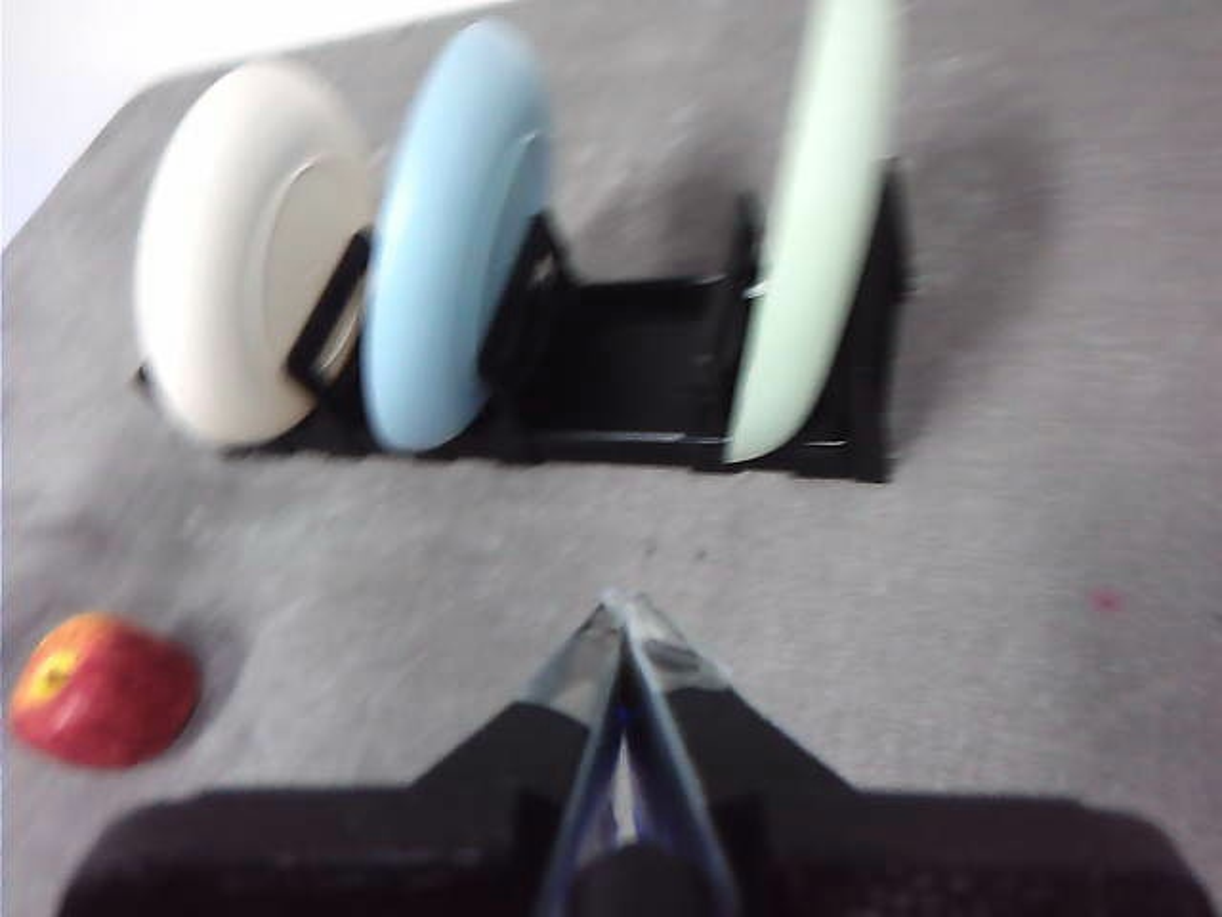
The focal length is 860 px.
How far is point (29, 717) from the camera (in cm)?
38.8
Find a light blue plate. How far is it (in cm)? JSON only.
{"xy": [468, 167], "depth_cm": 32.1}
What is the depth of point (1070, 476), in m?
0.349
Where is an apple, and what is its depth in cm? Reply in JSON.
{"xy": [107, 692], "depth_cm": 39.2}
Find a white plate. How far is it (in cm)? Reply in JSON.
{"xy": [260, 195], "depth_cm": 39.0}
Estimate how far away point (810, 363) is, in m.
0.282
